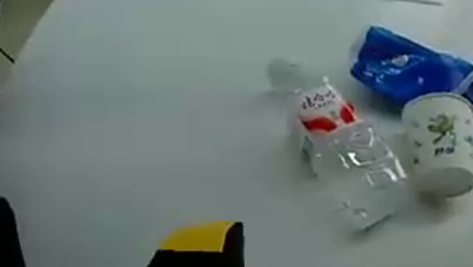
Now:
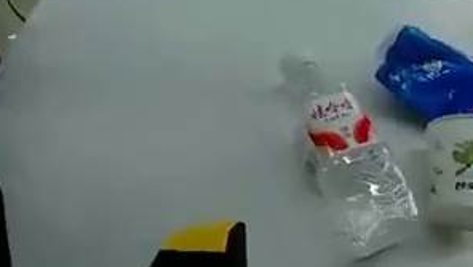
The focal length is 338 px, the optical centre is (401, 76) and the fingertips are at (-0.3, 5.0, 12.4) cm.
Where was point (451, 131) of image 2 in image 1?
[424, 110]
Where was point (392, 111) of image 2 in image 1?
[370, 102]
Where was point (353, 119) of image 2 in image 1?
[338, 105]
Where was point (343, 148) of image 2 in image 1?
[334, 129]
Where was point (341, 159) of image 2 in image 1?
[332, 141]
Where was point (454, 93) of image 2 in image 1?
[423, 80]
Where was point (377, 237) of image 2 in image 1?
[373, 207]
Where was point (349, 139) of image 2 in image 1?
[337, 121]
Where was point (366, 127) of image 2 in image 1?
[350, 110]
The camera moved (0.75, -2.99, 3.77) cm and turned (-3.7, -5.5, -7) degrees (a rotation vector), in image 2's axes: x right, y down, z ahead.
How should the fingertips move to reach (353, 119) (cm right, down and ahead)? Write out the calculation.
Same point in image 1: (338, 105)
Lens distortion: small
Corrected for the turn = (338, 105) rotated by (3.7, 5.5, 7) degrees = (369, 77)
Parallax in y = 77 - 119 = -42 px
Pixels from centre = 77 - 76 = 1 px
Depth = (focal length · move down - pixels from centre · move ahead) / parallax = (338 · (-2.99) - 1 · 3.77) / (-42) = (-1010.62 - 3.77) / (-42) = -1014.39 / (-42) = 24.2 cm
Right of the camera = (x - centre x) · depth / focal length = (353 - 401) · 24.2 / 338 = -3.4 cm
Down from the camera = (y - centre y) · depth / focal length = (119 - 76) · 24.2 / 338 = 3.1 cm
From the fingertips = (right, down, depth) - fingertips = (-3.4, 3.1, 24.2) - (-0.3, 5.0, 12.4) = (-3.1, -1.9, 11.8) cm
Between the fingers? no
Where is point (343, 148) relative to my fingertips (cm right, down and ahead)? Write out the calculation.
Same point in image 1: (334, 129)
Lens distortion: small
Corrected for the turn = (334, 129) rotated by (3.7, 5.5, 7) degrees = (363, 100)
Parallax in y = 100 - 148 = -48 px
Pixels from centre = 100 - 76 = 24 px
Depth = (focal length · move down - pixels from centre · move ahead) / parallax = (338 · (-2.99) - 24 · 3.77) / (-48) = (-1010.62 - 90.48) / (-48) = -1101.1 / (-48) = 22.9 cm
Right of the camera = (x - centre x) · depth / focal length = (343 - 401) · 22.9 / 338 = -3.9 cm
Down from the camera = (y - centre y) · depth / focal length = (148 - 76) · 22.9 / 338 = 4.9 cm
From the fingertips = (right, down, depth) - fingertips = (-3.9, 4.9, 22.9) - (-0.3, 5.0, 12.4) = (-3.6, -0.1, 10.5) cm
Between the fingers? no
